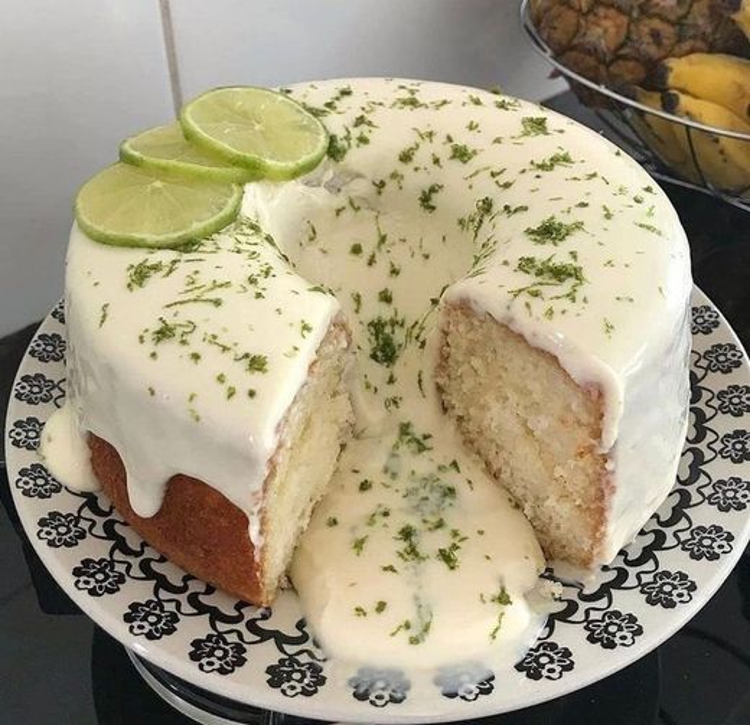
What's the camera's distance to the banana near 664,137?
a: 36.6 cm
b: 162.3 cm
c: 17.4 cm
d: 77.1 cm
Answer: d
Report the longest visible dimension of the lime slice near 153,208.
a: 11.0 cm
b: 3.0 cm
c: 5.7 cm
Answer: c
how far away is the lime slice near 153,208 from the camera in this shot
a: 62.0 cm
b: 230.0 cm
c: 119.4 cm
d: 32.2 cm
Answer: a
